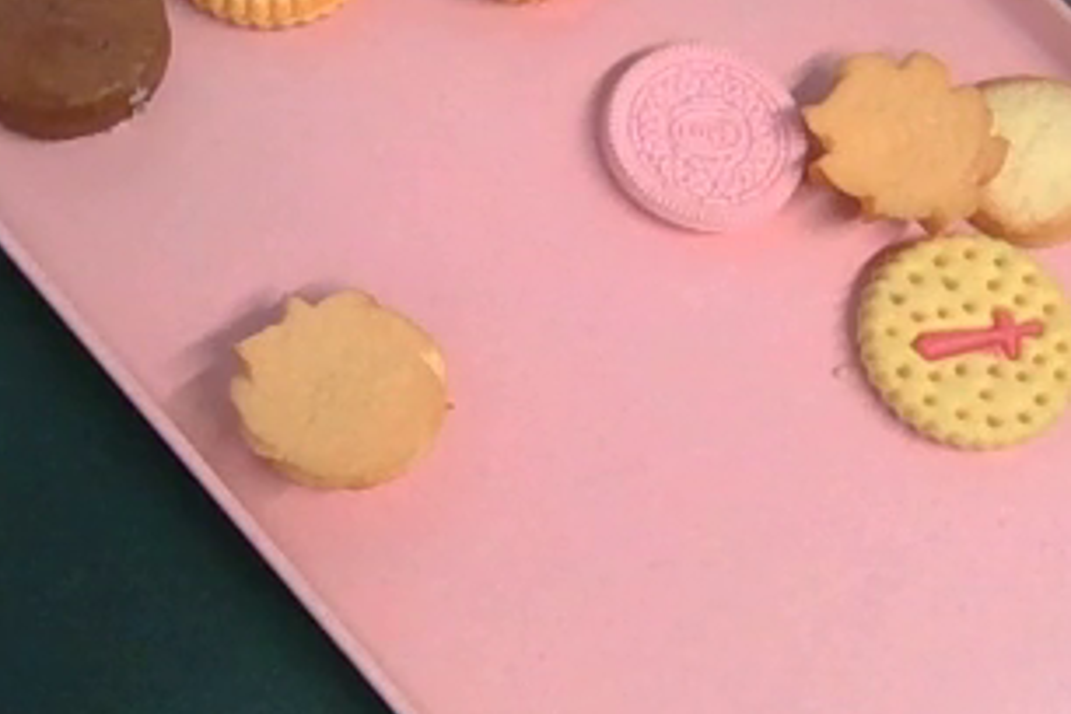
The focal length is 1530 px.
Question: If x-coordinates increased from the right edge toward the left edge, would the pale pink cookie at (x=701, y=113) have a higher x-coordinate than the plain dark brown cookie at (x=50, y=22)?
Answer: no

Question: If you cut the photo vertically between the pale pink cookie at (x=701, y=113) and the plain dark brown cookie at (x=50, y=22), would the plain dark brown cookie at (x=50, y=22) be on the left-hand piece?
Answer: yes

